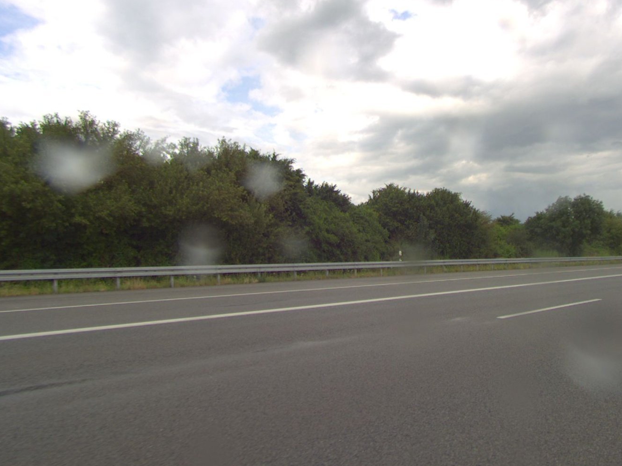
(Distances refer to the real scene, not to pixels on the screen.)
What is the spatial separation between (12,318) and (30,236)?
1592 centimetres

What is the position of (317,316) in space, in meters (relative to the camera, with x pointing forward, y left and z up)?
(9.81, -0.14, -1.70)

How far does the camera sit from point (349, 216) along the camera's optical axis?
38041 mm

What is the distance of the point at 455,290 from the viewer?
50.7 feet

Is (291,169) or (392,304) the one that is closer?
(392,304)

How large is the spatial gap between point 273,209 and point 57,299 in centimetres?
2193

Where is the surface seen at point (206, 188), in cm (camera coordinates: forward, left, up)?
(2608, 577, 237)

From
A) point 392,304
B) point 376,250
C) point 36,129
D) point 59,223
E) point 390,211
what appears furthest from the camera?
point 390,211

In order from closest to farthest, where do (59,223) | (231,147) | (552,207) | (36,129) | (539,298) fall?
1. (539,298)
2. (59,223)
3. (36,129)
4. (231,147)
5. (552,207)

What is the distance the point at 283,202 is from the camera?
36.0m

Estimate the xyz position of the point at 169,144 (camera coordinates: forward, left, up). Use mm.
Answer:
(27351, 8187, 4948)

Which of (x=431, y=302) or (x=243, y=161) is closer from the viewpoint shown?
(x=431, y=302)

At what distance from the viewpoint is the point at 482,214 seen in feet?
153

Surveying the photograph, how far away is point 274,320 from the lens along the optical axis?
9215mm

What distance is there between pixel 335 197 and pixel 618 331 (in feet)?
106

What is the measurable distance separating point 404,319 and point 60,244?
20065mm

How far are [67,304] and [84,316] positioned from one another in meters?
2.30

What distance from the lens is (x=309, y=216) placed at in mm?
35306

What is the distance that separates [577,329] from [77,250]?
76.6 ft

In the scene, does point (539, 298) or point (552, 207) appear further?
point (552, 207)

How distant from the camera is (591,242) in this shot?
78336mm

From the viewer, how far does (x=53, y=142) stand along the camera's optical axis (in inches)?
939

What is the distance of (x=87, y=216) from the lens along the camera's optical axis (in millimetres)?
23183
